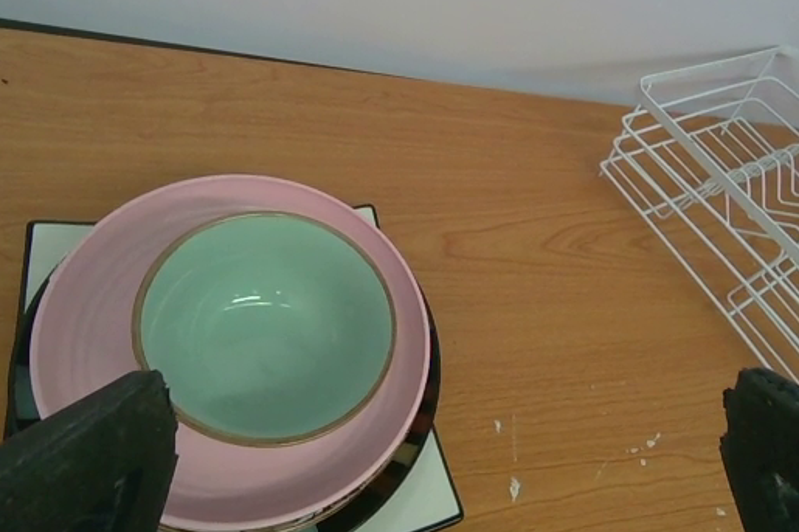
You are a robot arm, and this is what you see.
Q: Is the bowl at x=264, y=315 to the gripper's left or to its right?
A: left
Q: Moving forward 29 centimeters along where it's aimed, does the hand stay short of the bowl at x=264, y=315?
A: no
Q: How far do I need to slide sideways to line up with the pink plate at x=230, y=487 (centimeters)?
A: left: 10.1 centimeters
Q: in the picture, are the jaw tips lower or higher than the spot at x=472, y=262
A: lower
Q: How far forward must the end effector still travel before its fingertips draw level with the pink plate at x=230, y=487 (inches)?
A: about 5.0 inches
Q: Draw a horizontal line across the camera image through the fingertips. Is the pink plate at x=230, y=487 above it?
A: no
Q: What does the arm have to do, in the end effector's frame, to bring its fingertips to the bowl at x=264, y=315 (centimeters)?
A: left: 9.6 centimeters; down: 12.7 centimeters; forward: 19.3 centimeters
